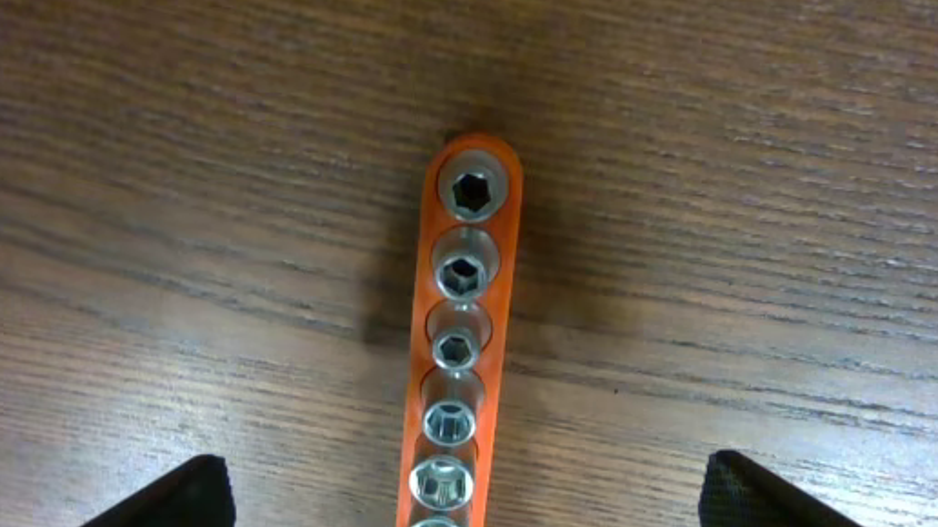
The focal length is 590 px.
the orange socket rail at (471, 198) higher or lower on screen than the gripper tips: Higher.
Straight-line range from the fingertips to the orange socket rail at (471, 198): 5 centimeters.
